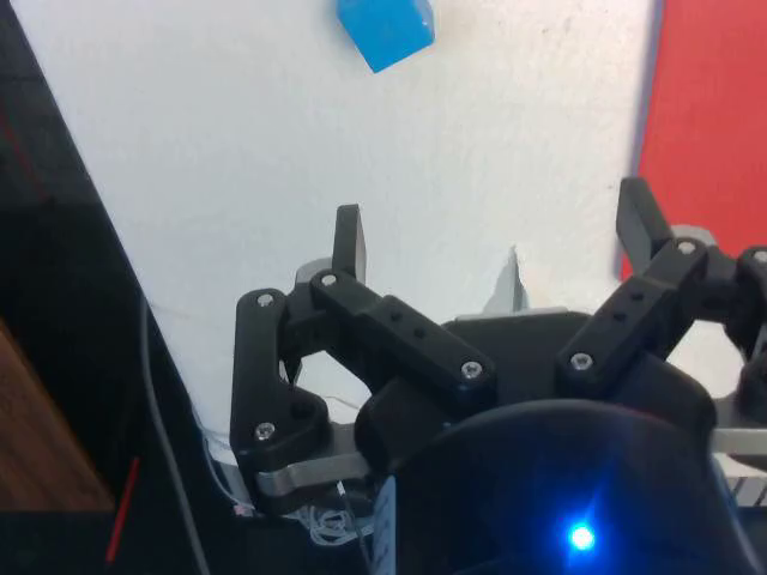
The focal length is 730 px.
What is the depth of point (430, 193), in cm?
64.9
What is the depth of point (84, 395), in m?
2.180
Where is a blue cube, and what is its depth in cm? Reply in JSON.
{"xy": [384, 29], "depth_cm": 48.8}
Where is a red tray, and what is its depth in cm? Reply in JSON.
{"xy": [707, 108], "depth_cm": 57.6}
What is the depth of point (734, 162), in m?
0.611
